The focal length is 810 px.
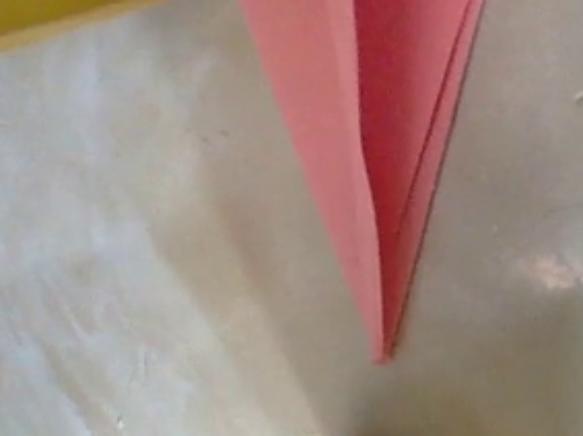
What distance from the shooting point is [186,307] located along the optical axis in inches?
4.67

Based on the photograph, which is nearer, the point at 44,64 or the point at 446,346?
the point at 446,346

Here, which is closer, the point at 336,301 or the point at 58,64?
the point at 336,301

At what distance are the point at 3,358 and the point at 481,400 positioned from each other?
13.8cm

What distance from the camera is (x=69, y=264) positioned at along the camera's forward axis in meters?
0.15

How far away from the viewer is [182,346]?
12.2 centimetres

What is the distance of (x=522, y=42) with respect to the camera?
0.07 m

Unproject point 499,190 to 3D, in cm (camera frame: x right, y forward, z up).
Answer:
(1.9, 7.1, 0.3)

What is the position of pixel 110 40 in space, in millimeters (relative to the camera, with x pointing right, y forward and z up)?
(-27, 119, 26)

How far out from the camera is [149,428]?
137 millimetres

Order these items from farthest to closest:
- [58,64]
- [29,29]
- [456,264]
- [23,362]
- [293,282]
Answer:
[23,362], [58,64], [293,282], [456,264], [29,29]

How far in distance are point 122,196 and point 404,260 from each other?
0.194ft

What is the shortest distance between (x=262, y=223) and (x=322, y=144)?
0.054 ft

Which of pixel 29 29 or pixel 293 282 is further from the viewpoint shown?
pixel 293 282

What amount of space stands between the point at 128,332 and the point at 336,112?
6.6cm

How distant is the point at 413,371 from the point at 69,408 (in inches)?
3.88

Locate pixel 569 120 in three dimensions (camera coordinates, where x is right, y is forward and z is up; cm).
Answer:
(2.3, 6.4, 0.8)

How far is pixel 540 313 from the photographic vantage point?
71 millimetres

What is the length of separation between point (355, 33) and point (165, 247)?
0.05 meters

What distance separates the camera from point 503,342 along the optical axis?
75 millimetres

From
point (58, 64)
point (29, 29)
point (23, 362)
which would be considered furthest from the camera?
point (23, 362)

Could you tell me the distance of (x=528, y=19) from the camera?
6.5 centimetres

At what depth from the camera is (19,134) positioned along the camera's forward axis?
0.15m
